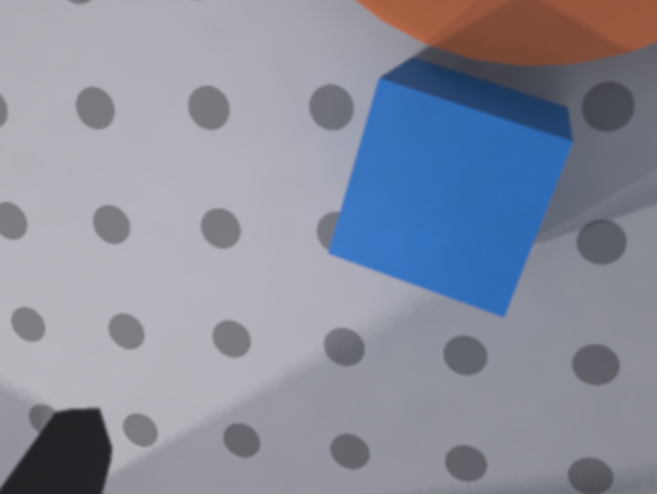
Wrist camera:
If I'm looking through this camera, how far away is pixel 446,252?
About 19.7 cm.

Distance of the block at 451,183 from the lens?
Roughly 19.1 cm.

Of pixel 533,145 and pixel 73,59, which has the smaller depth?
The closer one is pixel 533,145.

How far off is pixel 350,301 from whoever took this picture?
Roughly 26.6 cm from the viewpoint.

